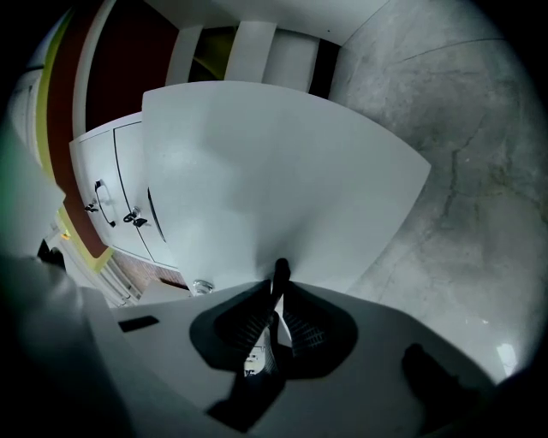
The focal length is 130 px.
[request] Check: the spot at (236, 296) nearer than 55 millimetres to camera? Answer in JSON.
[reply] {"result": false}
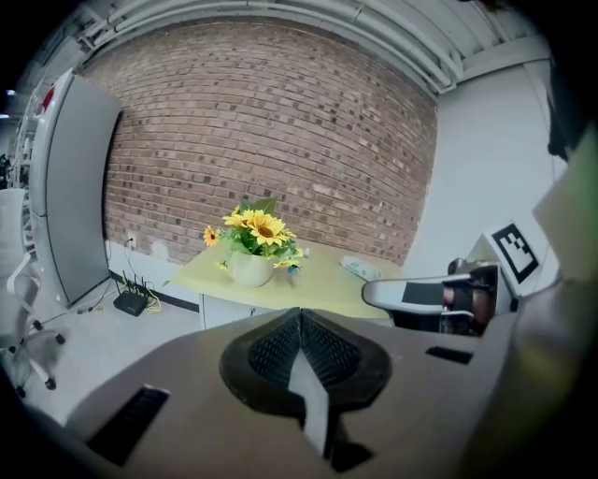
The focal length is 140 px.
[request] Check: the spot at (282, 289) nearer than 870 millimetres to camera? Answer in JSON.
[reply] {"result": true}
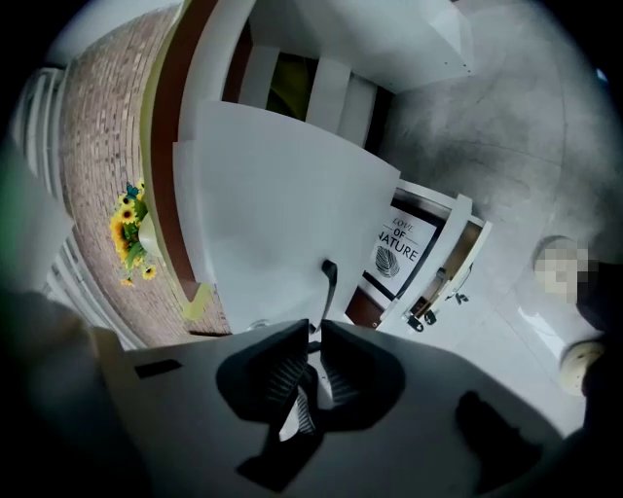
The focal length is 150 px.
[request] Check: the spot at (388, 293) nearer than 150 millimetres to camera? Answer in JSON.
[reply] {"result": false}
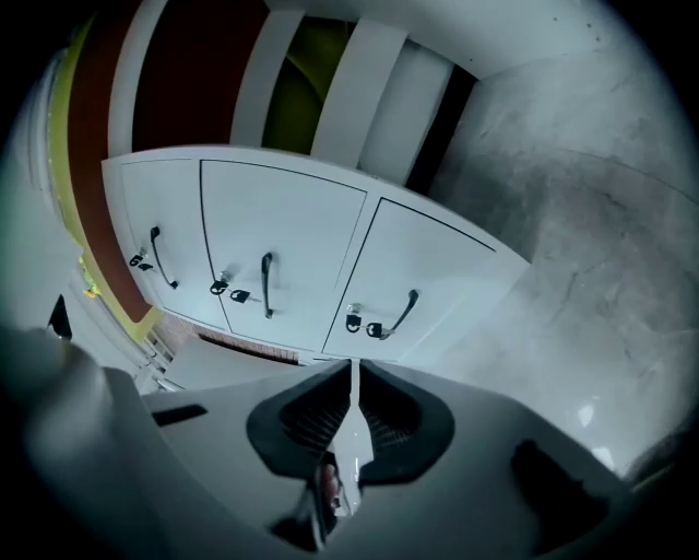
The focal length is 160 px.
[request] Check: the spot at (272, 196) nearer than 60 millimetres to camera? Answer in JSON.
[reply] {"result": false}
